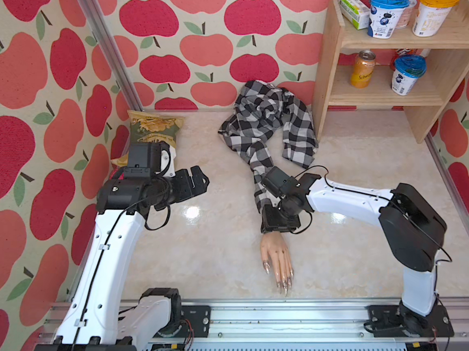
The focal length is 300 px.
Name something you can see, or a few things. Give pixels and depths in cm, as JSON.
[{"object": "green white carton box", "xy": [355, 10], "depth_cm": 83.4}, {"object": "wooden two-tier shelf", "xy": [402, 69], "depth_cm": 91.8}, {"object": "orange soda can", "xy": [362, 70], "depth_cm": 94.2}, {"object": "green chips bag", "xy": [145, 127], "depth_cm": 106.8}, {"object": "small white pink cup", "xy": [403, 20], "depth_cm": 83.4}]
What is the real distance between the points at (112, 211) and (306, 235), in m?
0.593
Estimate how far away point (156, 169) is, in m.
0.585
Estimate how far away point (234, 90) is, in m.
1.197
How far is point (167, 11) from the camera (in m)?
0.954
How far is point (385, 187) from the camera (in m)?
1.007
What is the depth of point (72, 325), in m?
0.385
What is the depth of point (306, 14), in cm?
96.5
